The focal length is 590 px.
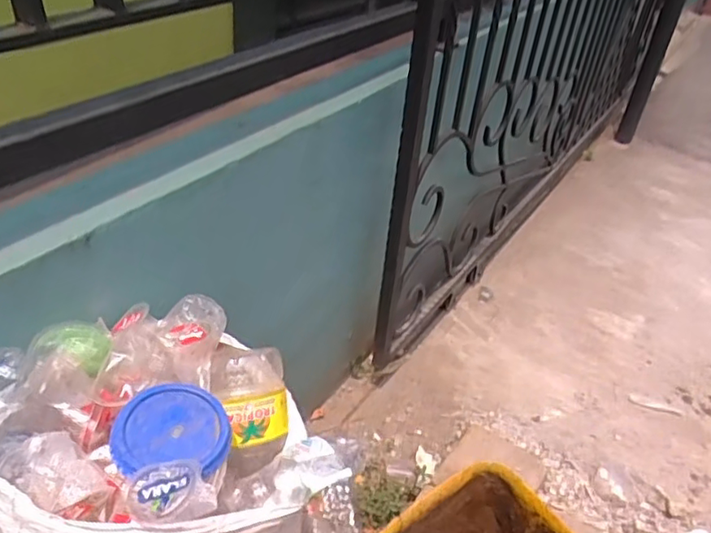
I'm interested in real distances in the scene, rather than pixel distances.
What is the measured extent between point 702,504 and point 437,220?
96.2 cm

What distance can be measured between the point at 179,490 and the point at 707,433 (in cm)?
161.3

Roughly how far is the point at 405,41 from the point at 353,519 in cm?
110.4

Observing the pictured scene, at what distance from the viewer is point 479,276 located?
2169mm

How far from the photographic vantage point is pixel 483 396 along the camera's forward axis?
5.663 feet

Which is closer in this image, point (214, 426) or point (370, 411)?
point (214, 426)

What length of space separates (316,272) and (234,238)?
22.1 centimetres

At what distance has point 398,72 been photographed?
1.334 m

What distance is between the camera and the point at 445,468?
4.681ft

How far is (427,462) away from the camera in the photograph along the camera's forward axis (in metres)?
1.484

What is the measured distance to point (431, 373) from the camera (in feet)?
5.846

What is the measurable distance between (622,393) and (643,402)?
0.193ft

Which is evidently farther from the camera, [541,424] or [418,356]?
[418,356]

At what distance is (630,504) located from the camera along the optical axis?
1.434 metres

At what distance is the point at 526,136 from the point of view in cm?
219.6

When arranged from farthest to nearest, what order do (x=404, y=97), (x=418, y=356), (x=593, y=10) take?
1. (x=593, y=10)
2. (x=418, y=356)
3. (x=404, y=97)

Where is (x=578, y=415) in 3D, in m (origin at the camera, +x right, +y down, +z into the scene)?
(0.635, 0.424, 1.663)

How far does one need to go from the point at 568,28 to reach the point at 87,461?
2.351m

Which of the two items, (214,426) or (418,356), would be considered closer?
(214,426)

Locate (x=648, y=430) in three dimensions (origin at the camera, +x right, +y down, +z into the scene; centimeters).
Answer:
(81.7, 45.7, 163.1)

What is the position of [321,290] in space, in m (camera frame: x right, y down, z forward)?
(-0.086, 0.060, 1.477)

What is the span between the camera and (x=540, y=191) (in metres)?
2.717

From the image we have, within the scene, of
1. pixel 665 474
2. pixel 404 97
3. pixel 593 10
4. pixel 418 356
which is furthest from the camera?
pixel 593 10
